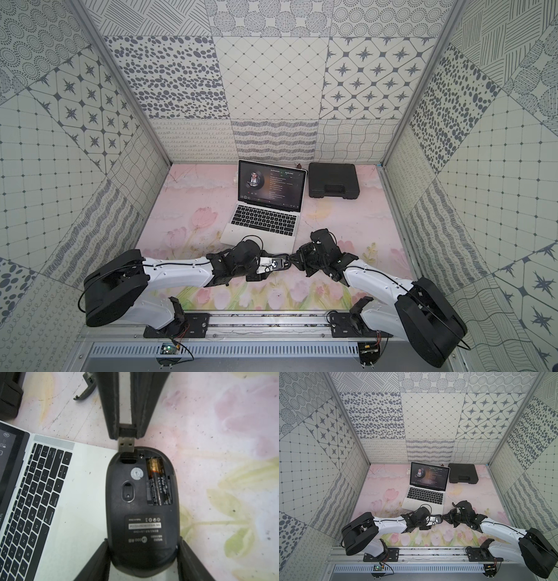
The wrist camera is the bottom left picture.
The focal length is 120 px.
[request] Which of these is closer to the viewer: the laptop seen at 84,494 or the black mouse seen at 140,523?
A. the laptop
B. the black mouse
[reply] B
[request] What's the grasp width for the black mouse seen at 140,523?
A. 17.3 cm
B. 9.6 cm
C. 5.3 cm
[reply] C
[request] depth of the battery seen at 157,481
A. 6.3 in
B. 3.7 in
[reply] B
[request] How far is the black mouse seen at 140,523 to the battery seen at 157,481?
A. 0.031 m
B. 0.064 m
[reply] A
